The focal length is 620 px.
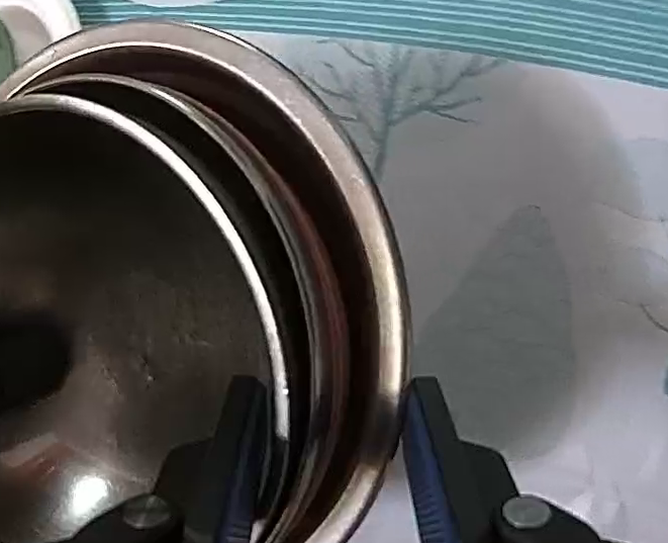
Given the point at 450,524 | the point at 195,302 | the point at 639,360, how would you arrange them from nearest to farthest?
the point at 450,524 < the point at 195,302 < the point at 639,360

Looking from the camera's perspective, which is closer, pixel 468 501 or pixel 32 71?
pixel 468 501

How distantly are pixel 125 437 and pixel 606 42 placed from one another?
7.87 inches

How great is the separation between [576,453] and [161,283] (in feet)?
0.462

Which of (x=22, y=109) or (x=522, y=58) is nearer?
(x=22, y=109)

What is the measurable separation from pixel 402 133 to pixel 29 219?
134 millimetres

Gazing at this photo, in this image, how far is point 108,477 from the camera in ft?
0.477

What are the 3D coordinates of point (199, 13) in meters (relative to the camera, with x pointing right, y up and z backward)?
(-0.062, 0.118, -0.263)

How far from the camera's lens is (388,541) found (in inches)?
8.16

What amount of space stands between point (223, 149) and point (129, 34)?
1.94 inches

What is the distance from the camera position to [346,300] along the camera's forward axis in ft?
0.392

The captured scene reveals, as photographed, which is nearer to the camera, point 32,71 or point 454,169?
point 32,71

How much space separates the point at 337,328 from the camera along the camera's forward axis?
117 millimetres

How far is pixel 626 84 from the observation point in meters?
0.191

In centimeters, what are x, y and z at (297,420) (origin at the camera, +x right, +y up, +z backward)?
(-0.7, -2.7, -11.0)

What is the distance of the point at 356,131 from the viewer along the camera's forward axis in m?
0.228

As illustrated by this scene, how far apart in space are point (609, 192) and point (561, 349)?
0.055 metres

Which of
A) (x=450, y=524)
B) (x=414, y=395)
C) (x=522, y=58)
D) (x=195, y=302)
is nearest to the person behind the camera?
(x=450, y=524)

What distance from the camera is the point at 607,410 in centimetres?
18.5

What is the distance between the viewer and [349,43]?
0.233 meters

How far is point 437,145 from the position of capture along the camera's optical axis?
0.707 ft

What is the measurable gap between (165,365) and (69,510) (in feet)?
0.160

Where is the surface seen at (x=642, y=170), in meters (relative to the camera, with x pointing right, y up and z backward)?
(0.104, 0.033, -0.187)
